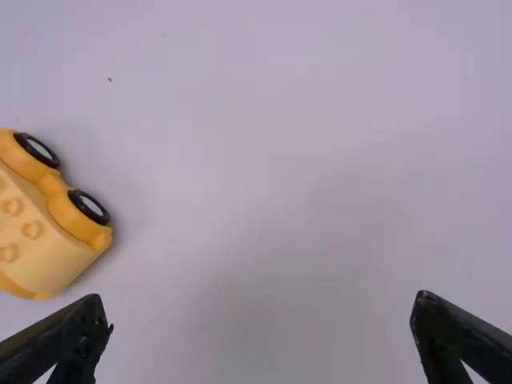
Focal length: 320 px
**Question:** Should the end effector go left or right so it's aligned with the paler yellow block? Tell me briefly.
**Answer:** Left, that's it.

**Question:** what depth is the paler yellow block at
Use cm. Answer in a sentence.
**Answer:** That's 15.6 cm.

